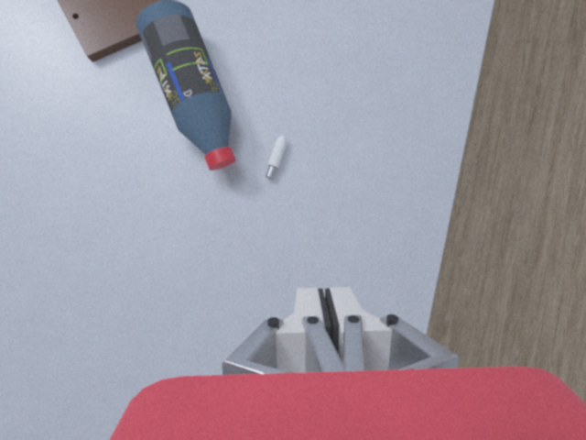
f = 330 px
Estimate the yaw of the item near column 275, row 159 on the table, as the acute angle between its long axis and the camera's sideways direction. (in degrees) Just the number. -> 71
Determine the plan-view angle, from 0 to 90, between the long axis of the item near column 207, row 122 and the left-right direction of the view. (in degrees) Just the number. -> 68
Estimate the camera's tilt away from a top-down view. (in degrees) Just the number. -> 6
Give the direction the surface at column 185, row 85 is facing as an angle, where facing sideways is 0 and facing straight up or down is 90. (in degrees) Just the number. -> 82
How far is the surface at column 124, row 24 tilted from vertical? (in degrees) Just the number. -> 90
